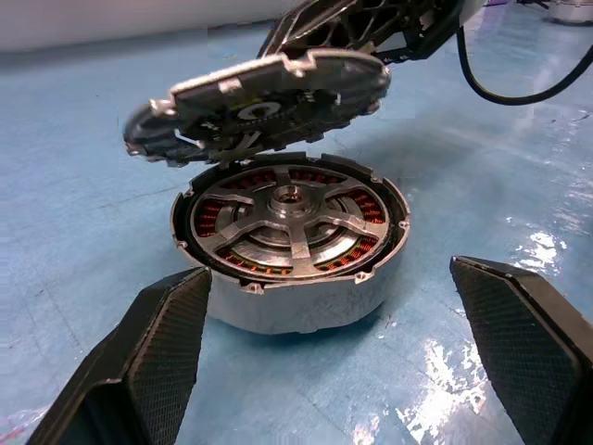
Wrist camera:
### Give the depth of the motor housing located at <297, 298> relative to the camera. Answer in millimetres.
114 millimetres

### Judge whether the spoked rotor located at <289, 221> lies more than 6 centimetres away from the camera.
yes

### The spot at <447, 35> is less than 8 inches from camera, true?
yes

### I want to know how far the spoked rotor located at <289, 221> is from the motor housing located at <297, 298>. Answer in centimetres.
3.5 centimetres

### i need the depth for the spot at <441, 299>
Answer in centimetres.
15.1 centimetres

